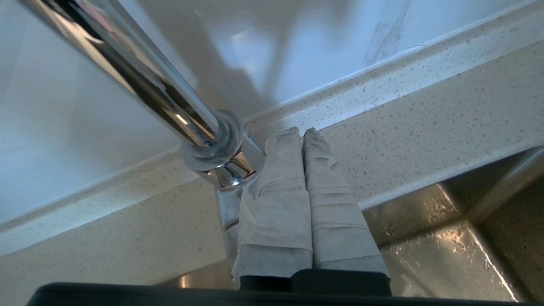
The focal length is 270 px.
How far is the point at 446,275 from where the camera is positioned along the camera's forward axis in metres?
0.39

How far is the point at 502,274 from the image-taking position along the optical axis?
0.37m

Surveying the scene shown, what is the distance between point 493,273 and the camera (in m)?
0.37

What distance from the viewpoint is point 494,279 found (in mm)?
367

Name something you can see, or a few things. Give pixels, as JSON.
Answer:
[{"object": "faucet", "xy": [140, 81]}]

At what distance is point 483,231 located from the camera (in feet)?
1.27

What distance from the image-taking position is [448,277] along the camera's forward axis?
0.38 m

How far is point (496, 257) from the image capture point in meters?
0.37
